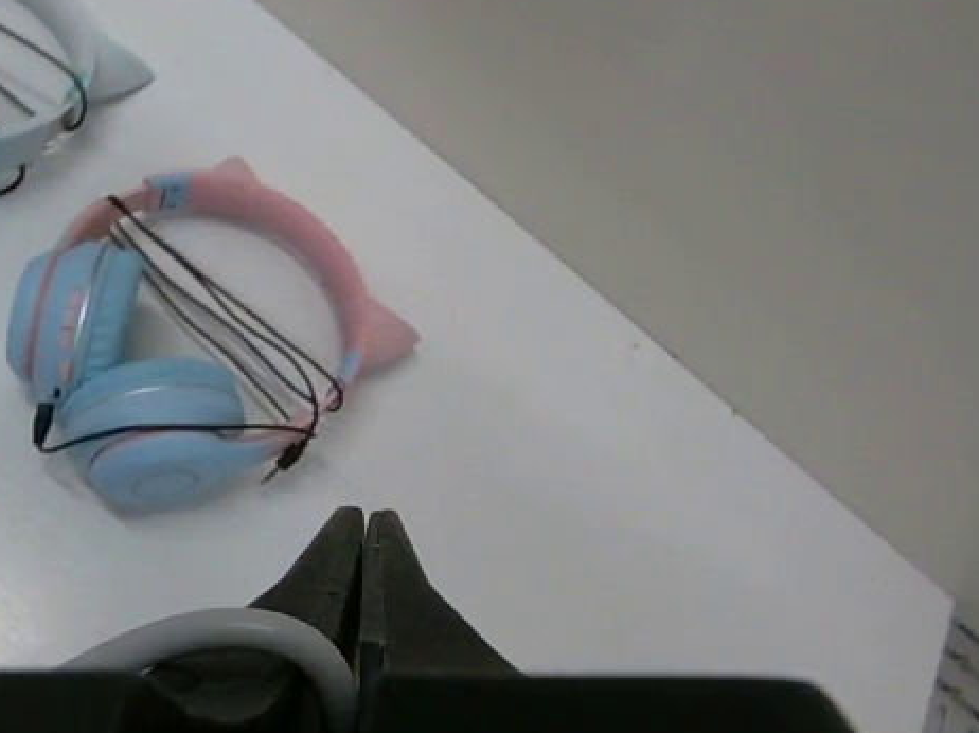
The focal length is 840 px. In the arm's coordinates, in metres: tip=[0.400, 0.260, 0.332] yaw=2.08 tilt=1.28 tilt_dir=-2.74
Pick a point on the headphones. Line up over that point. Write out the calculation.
Headphones: at (159, 431)
Where the gripper would land: (182, 680)
Error right in the picture ≈ -0.027 m
Error up in the picture ≈ 0.105 m
Picture right, in the arm's axes = (cos(yaw), sin(yaw)) = (cos(2.08), sin(2.08)) = (-0.487, 0.873)
Picture up, in the arm's axes = (-sin(yaw), cos(yaw)) = (-0.873, -0.487)
Move = error right × picture right + error up × picture up = -0.027 × (-0.487, 0.873) + 0.105 × (-0.873, -0.487) = (-0.079, -0.075) m
Goal = tip + move = (0.400, 0.260) + (-0.079, -0.075) = (0.321, 0.185) m
Distance to move = √((-0.079)² + (-0.075)²) = 0.109 m
Lined up before moving (within 0.02 m)? 0.109 ≥ 0.02, so no
